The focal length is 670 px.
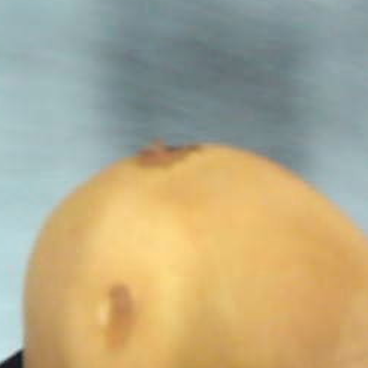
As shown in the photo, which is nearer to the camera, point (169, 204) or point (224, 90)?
point (169, 204)

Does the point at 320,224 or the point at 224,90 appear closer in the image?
the point at 320,224

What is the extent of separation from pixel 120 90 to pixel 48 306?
0.072 metres

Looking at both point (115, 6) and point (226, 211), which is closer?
point (226, 211)

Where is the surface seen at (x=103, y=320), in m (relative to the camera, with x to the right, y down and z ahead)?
(-0.009, 0.016, 0.080)

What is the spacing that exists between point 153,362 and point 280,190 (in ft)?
0.094

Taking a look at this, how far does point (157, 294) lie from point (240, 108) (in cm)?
7.6

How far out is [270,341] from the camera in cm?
7.4

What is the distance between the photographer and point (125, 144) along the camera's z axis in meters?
0.154

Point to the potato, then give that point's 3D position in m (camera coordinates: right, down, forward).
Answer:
(229, 367), at (0.005, 0.020, 0.072)

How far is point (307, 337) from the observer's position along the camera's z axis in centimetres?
7.6

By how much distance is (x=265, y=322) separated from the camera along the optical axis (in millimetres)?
75

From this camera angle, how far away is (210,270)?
3.03 inches

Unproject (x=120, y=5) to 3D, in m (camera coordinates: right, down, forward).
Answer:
(-0.013, -0.037, 0.145)

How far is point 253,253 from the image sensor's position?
0.079 meters

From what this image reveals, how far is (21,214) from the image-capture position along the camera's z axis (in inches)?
6.44

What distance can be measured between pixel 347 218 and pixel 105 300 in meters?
0.070

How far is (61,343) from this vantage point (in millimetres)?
84
